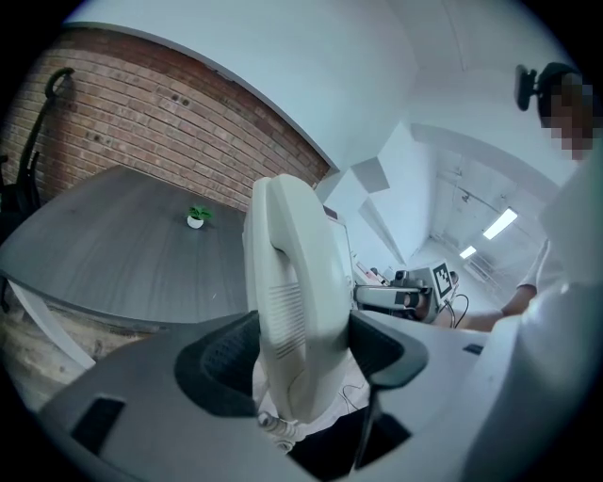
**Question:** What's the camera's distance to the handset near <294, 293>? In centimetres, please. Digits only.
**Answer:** 9.4

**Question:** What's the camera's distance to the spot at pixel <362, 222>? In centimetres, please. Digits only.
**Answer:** 179.6

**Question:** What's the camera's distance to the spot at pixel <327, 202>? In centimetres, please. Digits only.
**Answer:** 105.9

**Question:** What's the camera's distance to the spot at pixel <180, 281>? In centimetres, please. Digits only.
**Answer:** 28.8

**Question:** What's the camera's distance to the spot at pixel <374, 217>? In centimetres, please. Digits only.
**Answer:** 182.9

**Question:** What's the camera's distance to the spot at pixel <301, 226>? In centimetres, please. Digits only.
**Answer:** 8.1

